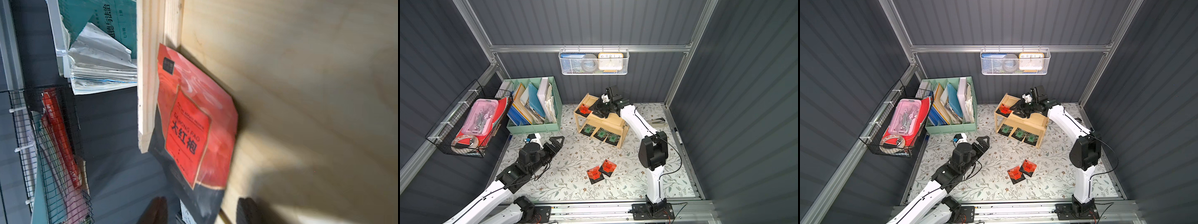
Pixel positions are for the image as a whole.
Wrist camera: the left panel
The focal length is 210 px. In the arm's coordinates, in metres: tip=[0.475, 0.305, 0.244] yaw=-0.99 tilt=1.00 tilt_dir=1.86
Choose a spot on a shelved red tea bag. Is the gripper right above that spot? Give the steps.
Shelved red tea bag: pixel (195, 128)
Spot straight below the gripper: (233, 193)
Offset right in the picture ≈ -0.027 m
Offset up in the picture ≈ 0.024 m
Picture right, in the arm's axes = (cos(yaw), sin(yaw)) = (cos(-0.99), sin(-0.99)) = (0.549, -0.836)
Picture up, in the arm's axes = (-sin(yaw), cos(yaw)) = (0.836, 0.549)
Move = offset right × picture right + offset up × picture up = -0.027 × (0.549, -0.836) + 0.024 × (0.836, 0.549) = (0.005, 0.036) m
New position = tip + move = (0.475, 0.305) + (0.005, 0.036) = (0.480, 0.341) m
Distance to move = √(0.005² + 0.036²) = 0.036 m
Lined up (within 0.02 m)? 0.036 ≥ 0.02, so no
